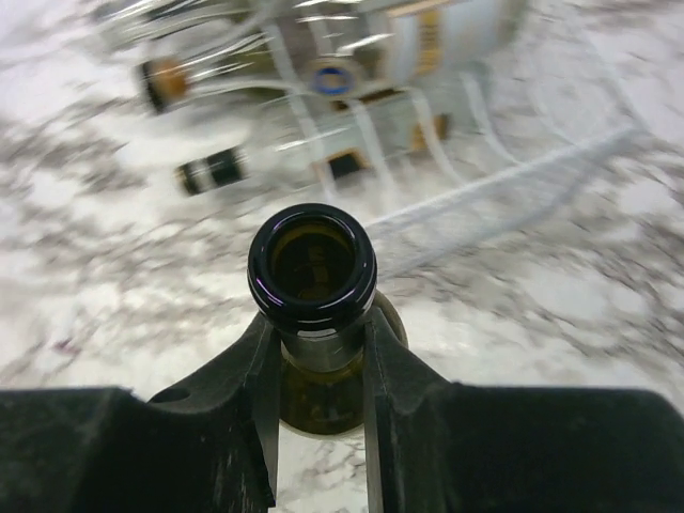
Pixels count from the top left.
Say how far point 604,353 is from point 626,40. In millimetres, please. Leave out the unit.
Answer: 334
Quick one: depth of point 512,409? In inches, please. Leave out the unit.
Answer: 1.3
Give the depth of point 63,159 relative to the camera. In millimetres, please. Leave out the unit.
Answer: 433
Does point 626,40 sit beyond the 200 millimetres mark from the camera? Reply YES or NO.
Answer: YES.
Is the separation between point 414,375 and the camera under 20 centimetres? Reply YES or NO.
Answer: YES.
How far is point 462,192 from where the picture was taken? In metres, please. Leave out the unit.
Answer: 0.245
